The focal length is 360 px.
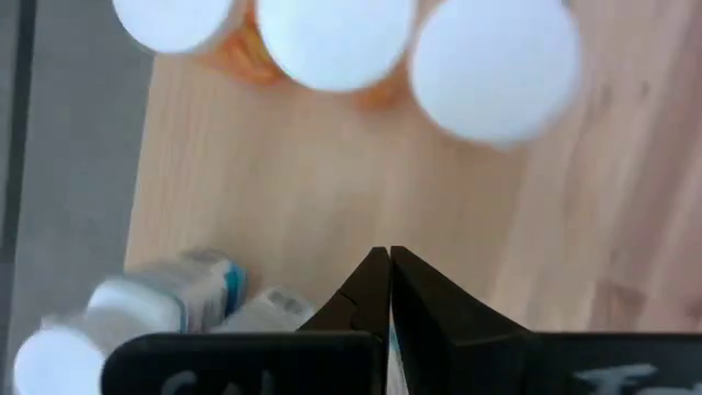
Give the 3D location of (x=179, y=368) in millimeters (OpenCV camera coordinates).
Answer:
(-18, 17, 36)

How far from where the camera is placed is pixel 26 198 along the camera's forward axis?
1375 mm

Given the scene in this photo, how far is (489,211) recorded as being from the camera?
0.543 feet

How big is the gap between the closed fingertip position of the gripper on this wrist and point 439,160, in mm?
75

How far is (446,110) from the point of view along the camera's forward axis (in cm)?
10.1

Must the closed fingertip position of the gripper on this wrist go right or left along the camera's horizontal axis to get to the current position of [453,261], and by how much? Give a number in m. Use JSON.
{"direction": "right", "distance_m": 0.038}

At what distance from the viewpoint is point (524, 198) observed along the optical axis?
29.9 centimetres

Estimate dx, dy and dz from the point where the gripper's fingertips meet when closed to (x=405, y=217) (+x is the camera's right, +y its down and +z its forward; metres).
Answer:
(0.015, -0.011, 0.063)

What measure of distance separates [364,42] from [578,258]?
28.5 centimetres

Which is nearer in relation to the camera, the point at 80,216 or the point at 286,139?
the point at 286,139

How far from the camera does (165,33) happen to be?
0.113 m

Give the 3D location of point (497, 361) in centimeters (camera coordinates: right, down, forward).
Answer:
(1.6, 1.8, 4.1)

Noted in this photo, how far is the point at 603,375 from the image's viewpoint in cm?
3.6

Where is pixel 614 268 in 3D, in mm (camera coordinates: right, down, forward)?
(216, 55, 292)

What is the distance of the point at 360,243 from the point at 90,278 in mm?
1572

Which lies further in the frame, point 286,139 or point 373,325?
point 286,139

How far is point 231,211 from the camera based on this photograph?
0.187 m

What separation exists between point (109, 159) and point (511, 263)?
4.759ft

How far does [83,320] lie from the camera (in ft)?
0.386

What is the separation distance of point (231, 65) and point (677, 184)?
13.24 inches

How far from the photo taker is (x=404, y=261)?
9.3 centimetres

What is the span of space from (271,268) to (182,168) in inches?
2.83

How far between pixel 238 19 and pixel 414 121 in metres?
0.087

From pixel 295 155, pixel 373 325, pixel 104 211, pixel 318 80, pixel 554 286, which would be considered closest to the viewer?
pixel 373 325

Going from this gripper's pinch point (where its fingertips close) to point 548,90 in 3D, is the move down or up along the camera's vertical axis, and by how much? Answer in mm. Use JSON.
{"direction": "up", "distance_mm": 50}

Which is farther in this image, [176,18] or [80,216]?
[80,216]

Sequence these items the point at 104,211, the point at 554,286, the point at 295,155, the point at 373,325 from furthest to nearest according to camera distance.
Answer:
the point at 104,211, the point at 554,286, the point at 295,155, the point at 373,325
